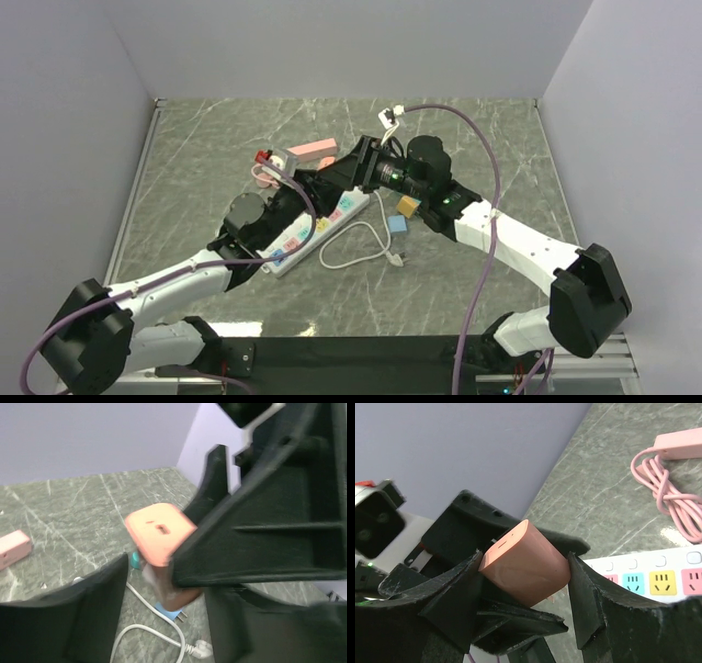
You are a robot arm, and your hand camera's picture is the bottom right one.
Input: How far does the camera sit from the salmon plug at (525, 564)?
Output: Around 4.8in.
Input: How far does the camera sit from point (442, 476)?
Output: Around 24.2in.
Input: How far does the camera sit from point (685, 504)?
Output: Around 11.6in.
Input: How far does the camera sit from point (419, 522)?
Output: Around 7.4in.
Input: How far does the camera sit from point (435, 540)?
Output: Around 6.8in.
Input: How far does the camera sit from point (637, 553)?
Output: Around 13.3in.
